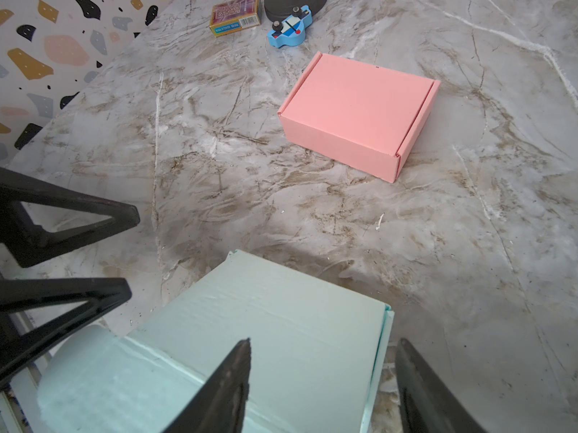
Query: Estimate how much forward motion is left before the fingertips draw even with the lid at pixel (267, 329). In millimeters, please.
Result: 48 mm
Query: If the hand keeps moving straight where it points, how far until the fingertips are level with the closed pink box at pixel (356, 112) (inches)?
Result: 8.6 in
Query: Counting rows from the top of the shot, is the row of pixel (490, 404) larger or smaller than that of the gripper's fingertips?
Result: larger
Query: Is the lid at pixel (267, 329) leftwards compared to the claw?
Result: yes
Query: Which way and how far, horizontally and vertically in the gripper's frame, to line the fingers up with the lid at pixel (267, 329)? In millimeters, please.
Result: left 34 mm; down 47 mm
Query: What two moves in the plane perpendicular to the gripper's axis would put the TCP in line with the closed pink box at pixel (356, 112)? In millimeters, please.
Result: right 40 mm; up 61 mm
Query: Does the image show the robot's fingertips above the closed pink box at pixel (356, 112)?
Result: no
